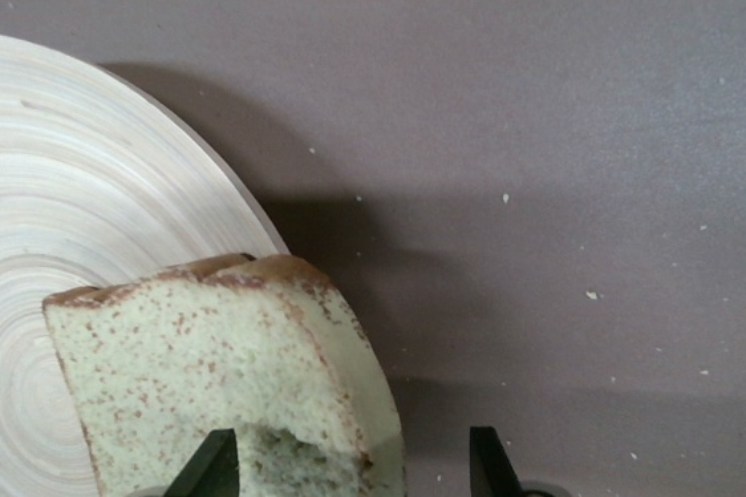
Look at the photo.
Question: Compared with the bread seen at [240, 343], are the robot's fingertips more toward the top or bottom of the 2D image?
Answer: bottom

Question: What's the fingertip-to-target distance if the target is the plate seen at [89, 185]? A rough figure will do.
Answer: about 14 cm

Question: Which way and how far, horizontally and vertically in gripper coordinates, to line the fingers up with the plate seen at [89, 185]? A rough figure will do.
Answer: left 11 cm, up 8 cm

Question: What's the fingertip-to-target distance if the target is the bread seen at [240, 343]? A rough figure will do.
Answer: about 5 cm

